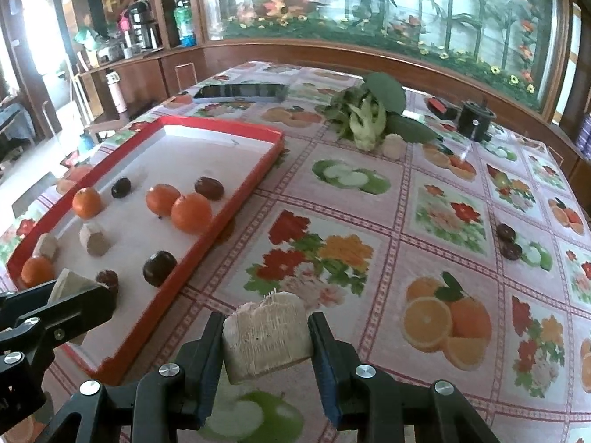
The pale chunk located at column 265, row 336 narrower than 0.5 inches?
No.
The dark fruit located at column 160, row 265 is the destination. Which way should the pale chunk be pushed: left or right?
left
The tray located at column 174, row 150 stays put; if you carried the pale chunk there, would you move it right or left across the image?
left
